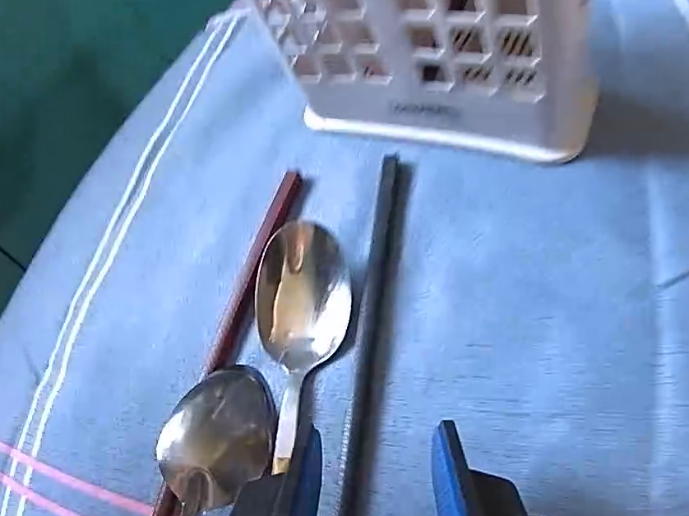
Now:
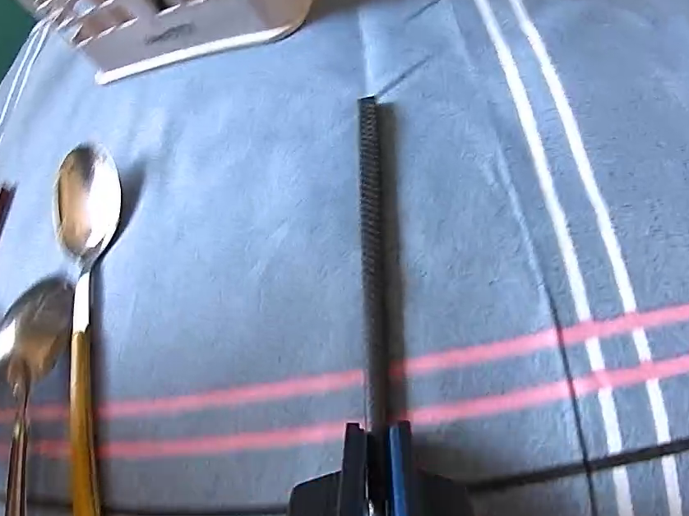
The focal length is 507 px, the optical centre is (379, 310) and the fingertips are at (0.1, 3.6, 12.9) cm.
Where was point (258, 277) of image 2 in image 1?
[526, 473]
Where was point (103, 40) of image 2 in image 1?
[337, 85]
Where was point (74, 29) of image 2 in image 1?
[294, 53]
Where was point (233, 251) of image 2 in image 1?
[497, 430]
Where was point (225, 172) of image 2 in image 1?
[489, 320]
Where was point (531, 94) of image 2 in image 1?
out of view
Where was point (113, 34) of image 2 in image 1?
[354, 83]
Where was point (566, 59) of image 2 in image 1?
out of view
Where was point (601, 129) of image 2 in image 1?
out of view
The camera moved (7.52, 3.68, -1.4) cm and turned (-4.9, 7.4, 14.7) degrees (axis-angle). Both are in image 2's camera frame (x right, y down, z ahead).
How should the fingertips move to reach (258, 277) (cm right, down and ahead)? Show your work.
In image 1: (526, 473)
Lens distortion: large, but it mostly cancels out here
Without the rotation = (526, 473) rotated by (4.9, -7.4, -14.7) degrees = (485, 390)
Disparity in x = 485 - 258 = 227 px
Pixels from centre = 485 - 379 = 106 px
Depth = (focal length × move right - pixels from centre × move ahead) / disparity = (507 × 7.52 - 106 × (-1.4)) / 227 = (3812.64 - (-148.4)) / 227 = 3961.04 / 227 = 17.4 cm
Right of the camera = (x - centre x) × depth / focal length = (258 - 379) × 17.4 / 507 = -4.2 cm
Down from the camera = (y - centre y) × depth / focal length = (277 - 310) × 17.4 / 507 = -1.1 cm
From the fingertips = (right, down, depth) - fingertips = (-4.2, -1.1, 17.4) - (0.1, 3.6, 12.9) = (-4.3, -4.7, 4.5) cm
Between the fingers? no
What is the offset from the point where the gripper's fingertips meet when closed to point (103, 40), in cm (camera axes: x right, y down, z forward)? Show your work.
In image 1: (337, 85)
Lens distortion: too large to triangulate
Estimated depth ≈ 21.4 cm
Right of the camera ≈ -14.9 cm
Down from the camera ≈ -14.5 cm
From the fingertips = (right, down, depth) - fingertips = (-14.9, -14.5, 21.4) - (0.1, 3.6, 12.9) = (-15.0, -18.1, 8.5) cm
Between the fingers? no
